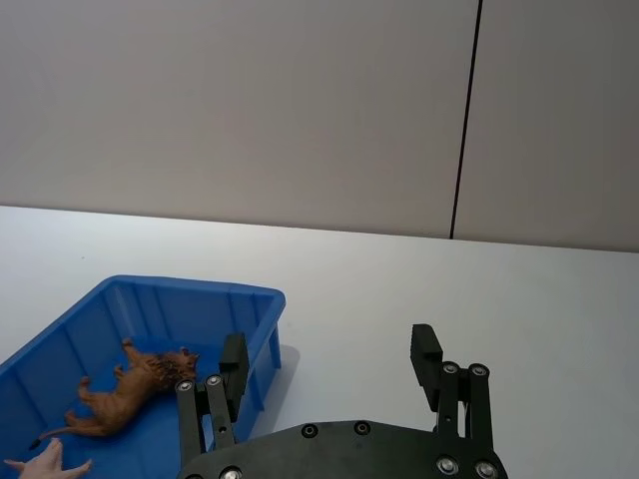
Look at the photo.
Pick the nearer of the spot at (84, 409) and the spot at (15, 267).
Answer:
the spot at (84, 409)
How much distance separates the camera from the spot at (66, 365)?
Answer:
12.6 inches
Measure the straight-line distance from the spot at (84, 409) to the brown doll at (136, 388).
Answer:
2.2 inches
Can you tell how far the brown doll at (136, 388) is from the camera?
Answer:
12.3 inches
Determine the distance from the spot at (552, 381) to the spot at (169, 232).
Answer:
20.3 inches
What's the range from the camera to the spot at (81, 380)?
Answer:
12.7 inches
